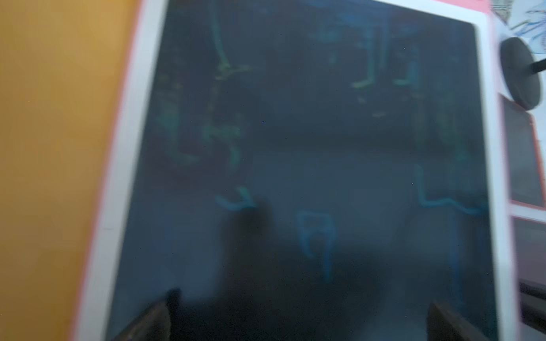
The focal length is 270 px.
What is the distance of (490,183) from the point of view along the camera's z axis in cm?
12.7

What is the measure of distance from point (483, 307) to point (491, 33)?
0.14m

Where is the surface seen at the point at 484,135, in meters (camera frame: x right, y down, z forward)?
(0.115, -0.018, 0.132)

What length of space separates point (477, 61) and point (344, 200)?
113 millimetres

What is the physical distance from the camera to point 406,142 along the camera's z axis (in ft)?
0.42

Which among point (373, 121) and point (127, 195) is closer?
point (127, 195)

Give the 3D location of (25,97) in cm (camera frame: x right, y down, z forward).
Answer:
(-9.3, -2.6, 11.1)

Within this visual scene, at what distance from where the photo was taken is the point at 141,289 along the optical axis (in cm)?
10.2

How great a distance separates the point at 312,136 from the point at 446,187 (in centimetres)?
7.2

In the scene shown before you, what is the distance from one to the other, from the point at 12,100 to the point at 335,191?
130 millimetres

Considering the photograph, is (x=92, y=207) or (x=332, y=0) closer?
(x=92, y=207)

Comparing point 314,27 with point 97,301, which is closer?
point 97,301

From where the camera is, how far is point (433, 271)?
0.12m

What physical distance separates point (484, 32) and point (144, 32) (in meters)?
0.18

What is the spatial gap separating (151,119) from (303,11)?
3.49 inches

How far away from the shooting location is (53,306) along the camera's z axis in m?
0.11

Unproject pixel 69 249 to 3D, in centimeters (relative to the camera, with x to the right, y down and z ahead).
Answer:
(-7.6, 2.8, 11.0)

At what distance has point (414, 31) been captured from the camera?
139mm

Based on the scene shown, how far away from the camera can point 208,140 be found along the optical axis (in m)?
0.12

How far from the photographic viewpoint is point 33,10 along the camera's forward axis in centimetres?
11.6

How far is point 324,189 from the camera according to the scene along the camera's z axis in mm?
120
